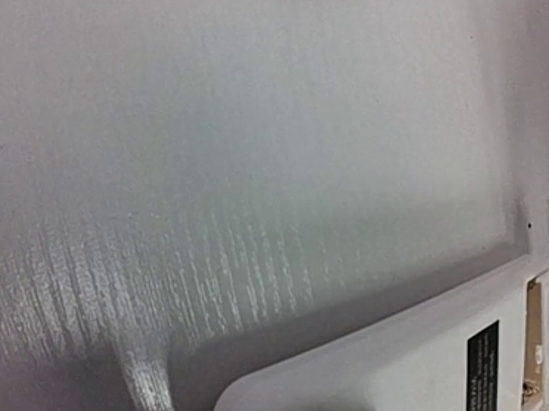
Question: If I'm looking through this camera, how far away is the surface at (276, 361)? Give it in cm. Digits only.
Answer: 10.7

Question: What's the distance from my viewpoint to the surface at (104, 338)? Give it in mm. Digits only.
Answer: 85

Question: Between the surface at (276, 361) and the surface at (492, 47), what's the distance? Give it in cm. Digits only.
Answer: 12.3

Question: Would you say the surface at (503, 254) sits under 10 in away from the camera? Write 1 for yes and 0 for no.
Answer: 1

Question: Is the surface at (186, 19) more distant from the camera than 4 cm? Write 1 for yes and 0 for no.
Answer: 1

